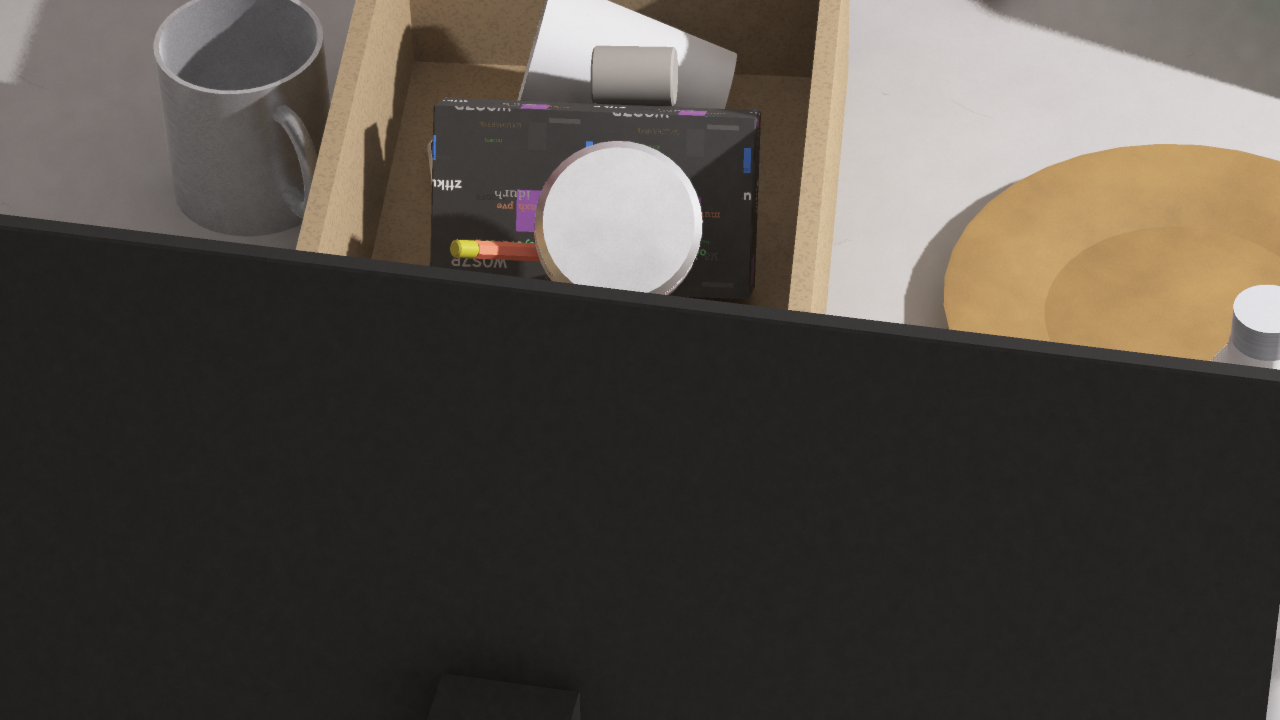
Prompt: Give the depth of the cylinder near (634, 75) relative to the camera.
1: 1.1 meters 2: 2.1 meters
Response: 2

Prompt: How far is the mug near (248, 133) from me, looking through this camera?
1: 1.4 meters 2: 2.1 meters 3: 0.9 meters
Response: 2

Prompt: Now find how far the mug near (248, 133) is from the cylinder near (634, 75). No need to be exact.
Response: 0.2 meters

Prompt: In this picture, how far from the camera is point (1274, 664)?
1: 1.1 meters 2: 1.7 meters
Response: 2

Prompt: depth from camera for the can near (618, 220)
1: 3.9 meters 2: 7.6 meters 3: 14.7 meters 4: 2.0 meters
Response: 4

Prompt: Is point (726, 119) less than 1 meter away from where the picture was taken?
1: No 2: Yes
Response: 1

